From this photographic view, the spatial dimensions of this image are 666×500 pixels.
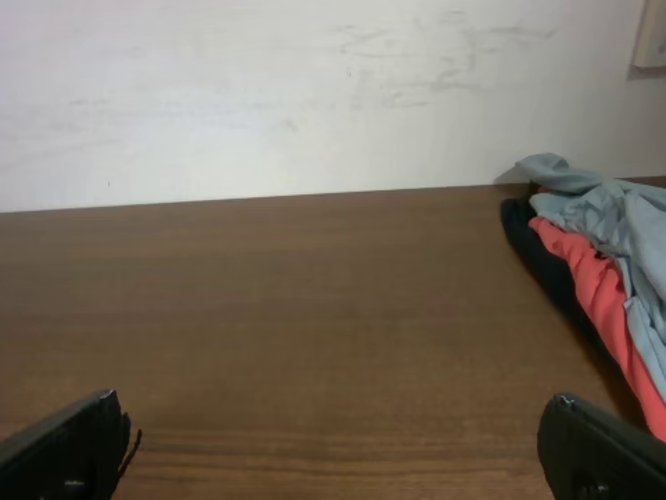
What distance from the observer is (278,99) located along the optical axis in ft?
1.868

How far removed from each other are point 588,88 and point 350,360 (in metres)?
0.469

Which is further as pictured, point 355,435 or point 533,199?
point 533,199

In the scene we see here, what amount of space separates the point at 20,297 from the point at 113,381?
0.195m

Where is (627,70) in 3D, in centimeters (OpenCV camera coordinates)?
(36.0, -21.9, 54.4)

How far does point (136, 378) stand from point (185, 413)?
6.0 cm

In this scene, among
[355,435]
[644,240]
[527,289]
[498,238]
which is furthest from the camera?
[498,238]

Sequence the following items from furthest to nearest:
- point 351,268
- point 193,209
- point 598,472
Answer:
point 193,209, point 351,268, point 598,472

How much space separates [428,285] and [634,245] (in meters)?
0.168

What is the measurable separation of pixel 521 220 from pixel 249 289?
1.009ft

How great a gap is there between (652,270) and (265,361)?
0.951 ft

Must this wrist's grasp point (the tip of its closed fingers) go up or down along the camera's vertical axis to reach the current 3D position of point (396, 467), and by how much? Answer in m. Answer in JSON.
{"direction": "down", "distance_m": 0.094}

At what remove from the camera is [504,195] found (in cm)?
58.9

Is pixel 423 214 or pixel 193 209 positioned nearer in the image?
pixel 423 214

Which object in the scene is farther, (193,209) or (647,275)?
(193,209)

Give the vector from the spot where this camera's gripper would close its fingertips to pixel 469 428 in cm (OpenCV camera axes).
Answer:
(8.7, 7.8, 18.9)

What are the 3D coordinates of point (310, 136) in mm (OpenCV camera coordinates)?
(-30, -149, 593)

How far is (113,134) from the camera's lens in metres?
0.595

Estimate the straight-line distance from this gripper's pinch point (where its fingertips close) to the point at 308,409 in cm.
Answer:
22.5

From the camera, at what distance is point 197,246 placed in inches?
20.61

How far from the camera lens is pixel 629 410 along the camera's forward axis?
28.7 cm

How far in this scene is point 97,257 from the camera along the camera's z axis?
51.7 cm

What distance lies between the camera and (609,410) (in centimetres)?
28.8

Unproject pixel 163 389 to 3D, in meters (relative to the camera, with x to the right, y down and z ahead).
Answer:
(-0.126, 0.103, 0.332)

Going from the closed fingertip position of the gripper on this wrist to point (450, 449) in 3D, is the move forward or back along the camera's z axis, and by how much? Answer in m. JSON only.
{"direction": "forward", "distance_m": 0.178}

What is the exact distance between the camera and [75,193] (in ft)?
2.097

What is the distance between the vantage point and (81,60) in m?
0.550
